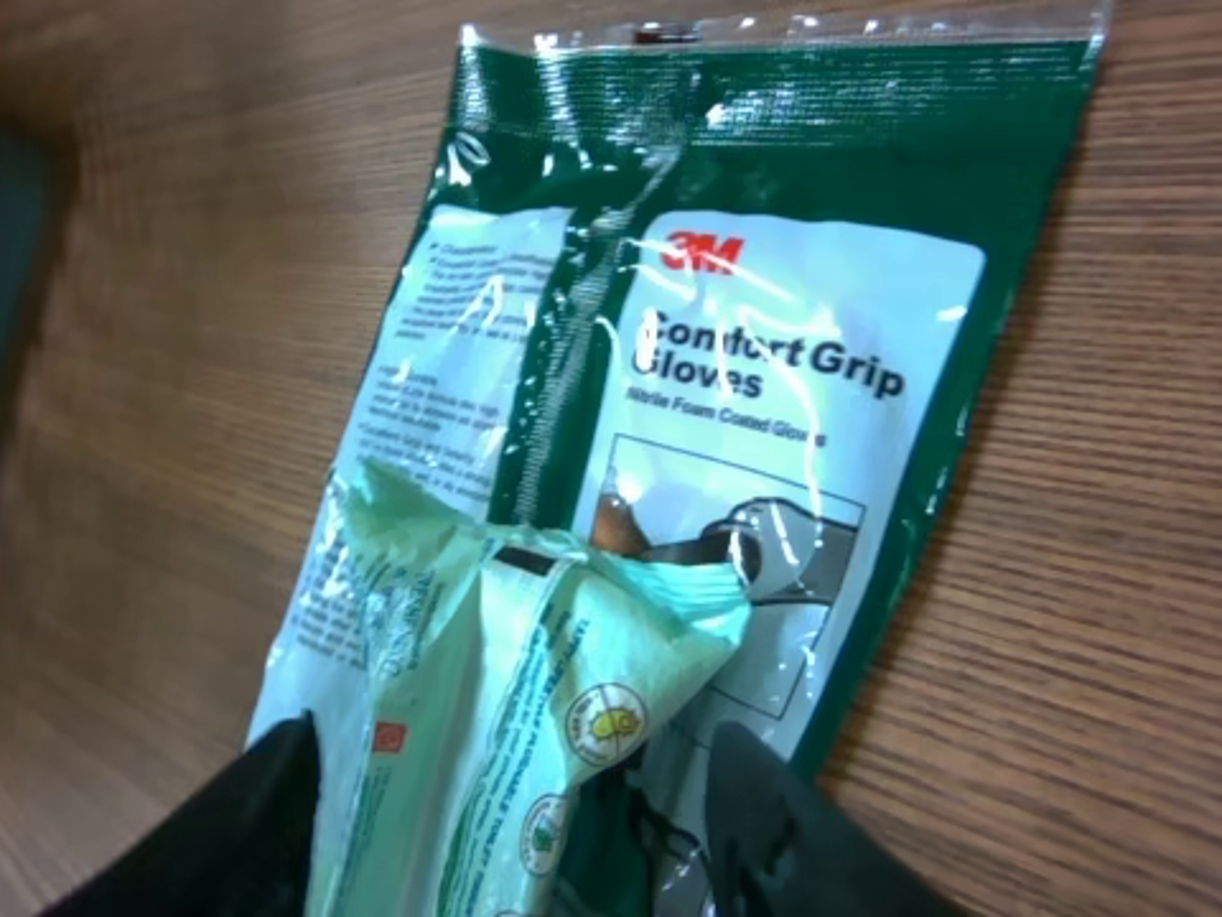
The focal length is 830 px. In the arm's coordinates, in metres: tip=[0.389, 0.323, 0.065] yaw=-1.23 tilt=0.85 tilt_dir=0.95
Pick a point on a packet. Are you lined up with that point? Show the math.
Packet: at (703, 296)
Where the gripper would land if lowered straight down: (628, 740)
Offset right in the image ≈ 0.005 m
Offset up in the image ≈ 0.078 m
Image right, in the arm's axes = (cos(yaw), sin(yaw)) = (cos(-1.23), sin(-1.23)) = (0.334, -0.942)
Image up, in the arm's axes = (-sin(yaw), cos(yaw)) = (0.942, 0.334)
Move = offset right · image right + offset up · image up = 0.005 · (0.334, -0.942) + 0.078 · (0.942, 0.334) = (0.075, 0.021) m
Goal = tip + move = (0.389, 0.323) + (0.075, 0.021) = (0.464, 0.344) m
Length of the move = √(0.075² + 0.021²) = 0.078 m
Lined up (within 0.02 m)? 0.078 ≥ 0.02, so no
